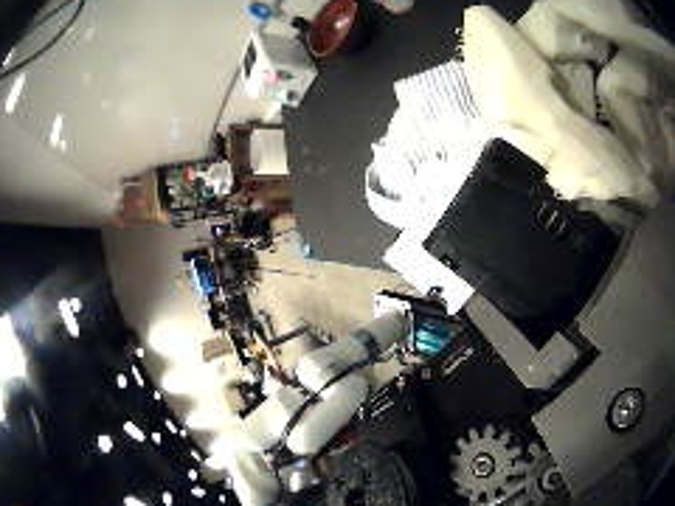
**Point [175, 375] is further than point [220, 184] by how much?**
3.32 m

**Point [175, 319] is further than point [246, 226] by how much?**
1.23 m

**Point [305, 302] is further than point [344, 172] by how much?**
2.42 m

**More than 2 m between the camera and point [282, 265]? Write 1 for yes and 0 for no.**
1

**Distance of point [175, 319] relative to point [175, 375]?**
1.73 m

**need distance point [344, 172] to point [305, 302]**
2.63 m

